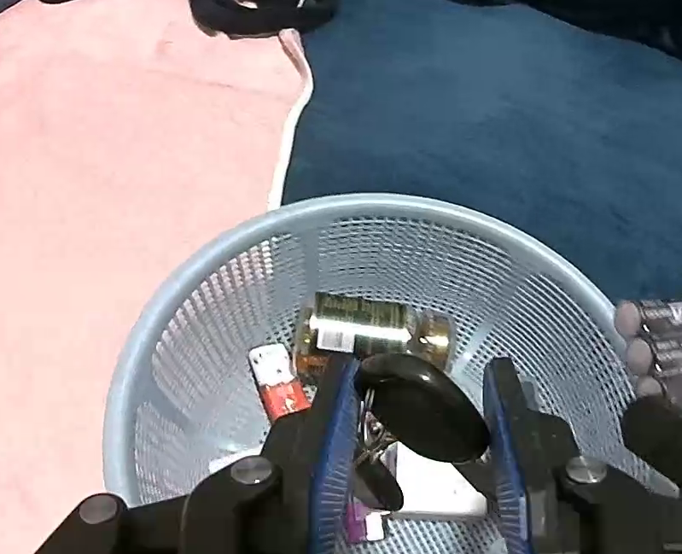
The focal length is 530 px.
From the camera, how far is the key fob near (424,418)?
a. 24.0 cm
b. 5.5 cm
c. 11.5 cm
d. 2.6 cm
c
Report the depth value at the point at (271,148).
a. 21.6 cm
b. 40.4 cm
c. 75.7 cm
b
Does the point at (446,142) lie beyond 30 cm of the camera?
a. Yes
b. No
a
